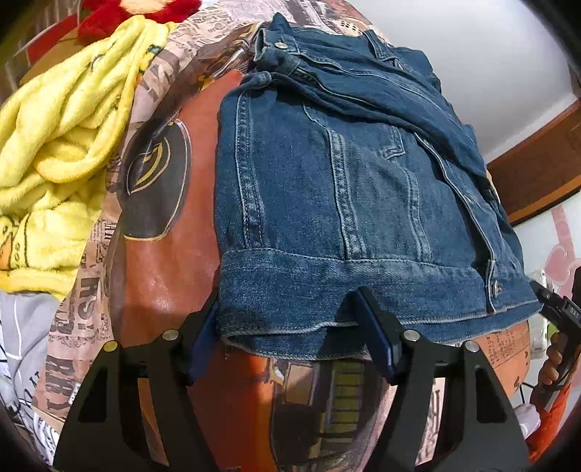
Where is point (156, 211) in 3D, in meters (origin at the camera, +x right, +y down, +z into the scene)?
(-0.090, -0.015, 0.129)

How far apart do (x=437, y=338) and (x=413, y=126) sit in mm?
248

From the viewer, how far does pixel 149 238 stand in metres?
0.123

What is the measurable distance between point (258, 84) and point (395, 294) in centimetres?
20.5

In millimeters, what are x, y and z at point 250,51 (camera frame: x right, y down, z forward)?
(-55, -245, 222)

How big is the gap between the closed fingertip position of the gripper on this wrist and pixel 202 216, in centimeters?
7.1

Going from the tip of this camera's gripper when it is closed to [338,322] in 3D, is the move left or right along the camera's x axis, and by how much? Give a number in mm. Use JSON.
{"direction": "right", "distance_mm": 23}

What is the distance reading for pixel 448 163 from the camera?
24.4 centimetres

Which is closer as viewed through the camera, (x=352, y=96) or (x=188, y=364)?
(x=188, y=364)

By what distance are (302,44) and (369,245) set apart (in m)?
0.274

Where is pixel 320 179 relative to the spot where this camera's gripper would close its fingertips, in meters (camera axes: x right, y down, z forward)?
(0.020, -0.071, 0.016)

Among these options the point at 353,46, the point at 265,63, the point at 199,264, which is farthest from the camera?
the point at 353,46

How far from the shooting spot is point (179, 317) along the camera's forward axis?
0.108 metres

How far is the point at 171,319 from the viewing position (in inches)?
4.24

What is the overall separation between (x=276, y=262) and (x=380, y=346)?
0.064 meters

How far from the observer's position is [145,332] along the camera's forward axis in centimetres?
10.3

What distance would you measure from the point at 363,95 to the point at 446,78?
5.474 feet

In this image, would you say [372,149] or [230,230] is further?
[372,149]

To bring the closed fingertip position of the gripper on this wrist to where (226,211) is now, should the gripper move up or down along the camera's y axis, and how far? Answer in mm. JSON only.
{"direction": "up", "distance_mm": 48}

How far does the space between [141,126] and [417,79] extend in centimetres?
41.8

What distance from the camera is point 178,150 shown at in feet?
0.475

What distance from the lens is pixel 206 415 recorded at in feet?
0.279

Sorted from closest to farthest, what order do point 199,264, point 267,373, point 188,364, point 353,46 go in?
point 188,364 < point 267,373 < point 199,264 < point 353,46

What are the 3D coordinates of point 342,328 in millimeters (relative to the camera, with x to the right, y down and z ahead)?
(26, 48, 103)

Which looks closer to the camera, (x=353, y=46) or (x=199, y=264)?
(x=199, y=264)

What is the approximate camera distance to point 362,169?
6.45 inches

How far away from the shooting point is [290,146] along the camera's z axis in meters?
0.152
